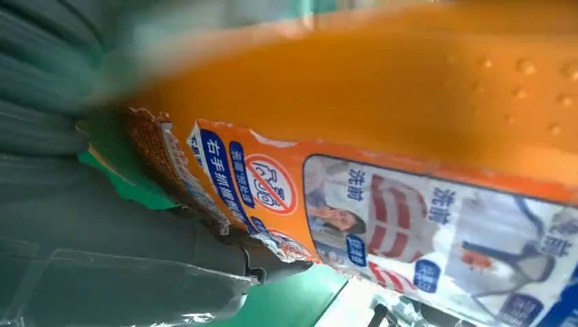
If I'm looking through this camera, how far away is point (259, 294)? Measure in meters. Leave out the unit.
0.441

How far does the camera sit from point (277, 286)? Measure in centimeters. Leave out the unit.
47.0

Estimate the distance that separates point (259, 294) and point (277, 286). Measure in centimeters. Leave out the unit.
3.9

